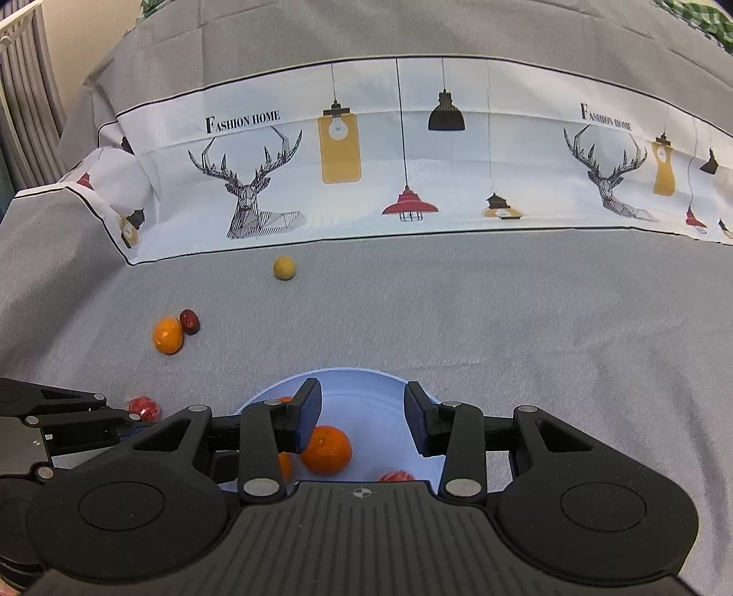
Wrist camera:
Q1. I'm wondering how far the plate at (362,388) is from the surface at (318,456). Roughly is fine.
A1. 7 cm

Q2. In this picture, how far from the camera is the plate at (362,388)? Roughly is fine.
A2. 27 cm

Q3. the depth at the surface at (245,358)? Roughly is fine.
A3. 32 cm

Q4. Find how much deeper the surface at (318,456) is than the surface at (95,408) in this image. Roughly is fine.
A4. 8 cm

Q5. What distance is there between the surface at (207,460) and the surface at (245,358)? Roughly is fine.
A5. 26 cm

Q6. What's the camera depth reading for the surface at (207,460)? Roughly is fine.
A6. 7 cm

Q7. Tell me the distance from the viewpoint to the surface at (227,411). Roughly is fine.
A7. 28 cm

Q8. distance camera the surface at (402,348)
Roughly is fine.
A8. 32 cm

